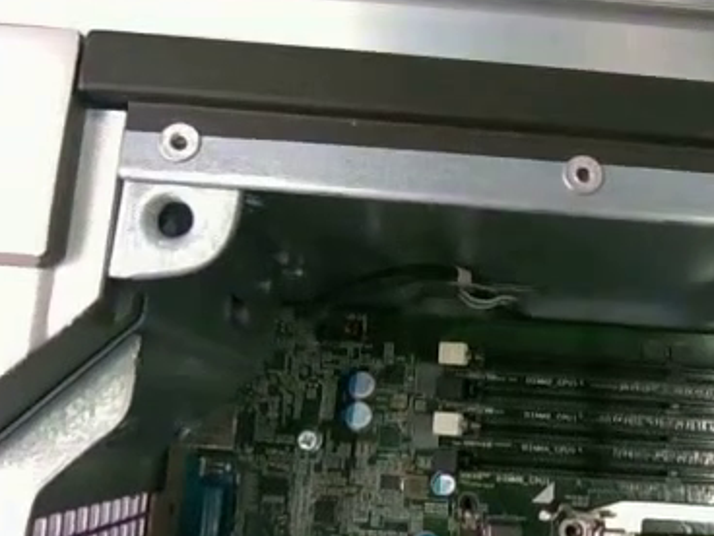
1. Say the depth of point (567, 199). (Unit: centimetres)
9.4 centimetres
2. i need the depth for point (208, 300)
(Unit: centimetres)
13.9 centimetres
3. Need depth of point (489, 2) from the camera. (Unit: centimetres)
28.4 centimetres
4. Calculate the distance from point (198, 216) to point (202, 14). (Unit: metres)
0.209 metres
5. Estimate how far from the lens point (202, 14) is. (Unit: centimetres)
28.6 centimetres
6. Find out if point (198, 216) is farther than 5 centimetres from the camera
yes
